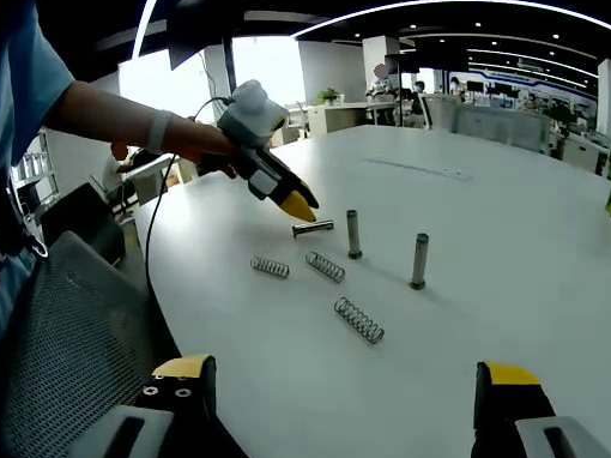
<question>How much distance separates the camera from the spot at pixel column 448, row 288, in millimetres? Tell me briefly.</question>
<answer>223 mm from the camera.</answer>
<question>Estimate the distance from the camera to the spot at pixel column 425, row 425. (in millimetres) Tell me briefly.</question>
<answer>It's 118 mm away.</answer>
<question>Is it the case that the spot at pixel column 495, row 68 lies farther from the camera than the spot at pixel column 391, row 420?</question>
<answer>Yes.</answer>
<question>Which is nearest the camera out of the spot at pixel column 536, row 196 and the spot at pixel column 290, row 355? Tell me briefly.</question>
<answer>Looks like the spot at pixel column 290, row 355.</answer>
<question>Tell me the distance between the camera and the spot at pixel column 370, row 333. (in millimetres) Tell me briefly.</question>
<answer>Around 190 mm.</answer>
